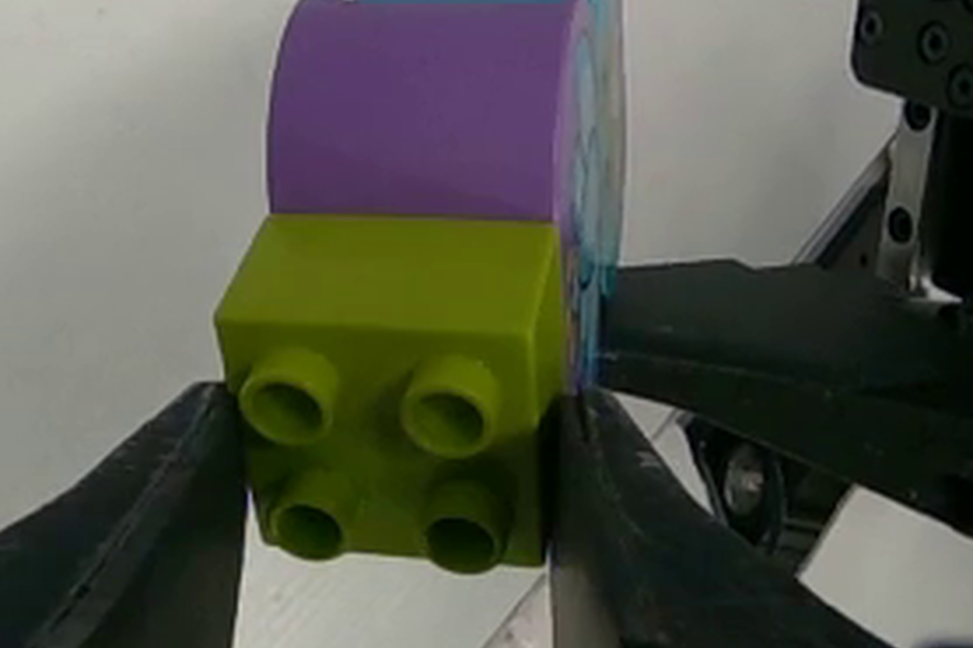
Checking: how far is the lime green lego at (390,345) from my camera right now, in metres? 0.131 metres
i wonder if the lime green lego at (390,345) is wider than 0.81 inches Yes
